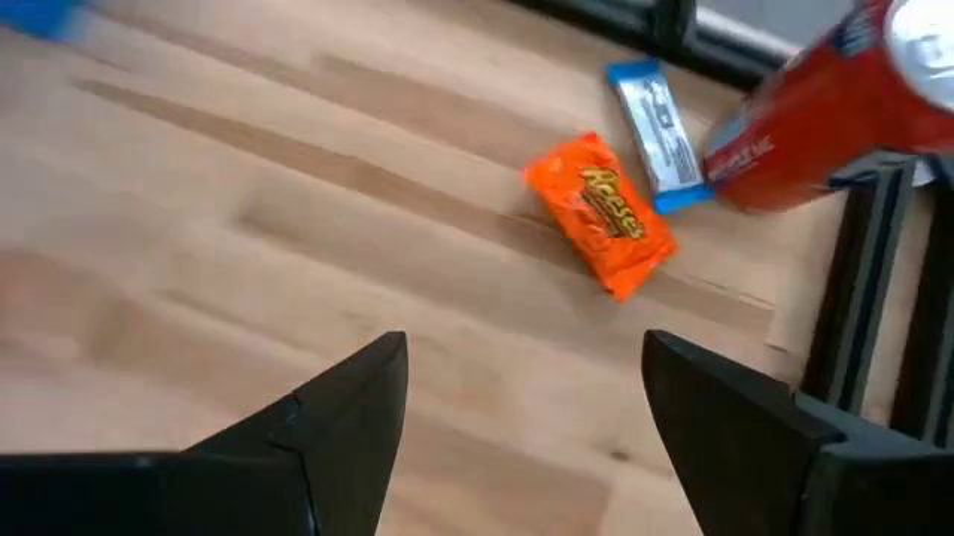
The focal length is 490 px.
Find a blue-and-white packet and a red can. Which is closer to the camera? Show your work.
Blue-and-white packet: at (652, 115), depth ≈ 27.9 cm
Red can: at (828, 104), depth ≈ 19.3 cm
Depths: 19.3 < 27.9
Closer to the camera: red can
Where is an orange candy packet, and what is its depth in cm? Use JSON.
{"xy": [604, 216], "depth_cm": 26.3}
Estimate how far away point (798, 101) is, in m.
0.21
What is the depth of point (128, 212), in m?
0.26
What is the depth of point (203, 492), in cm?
4.0
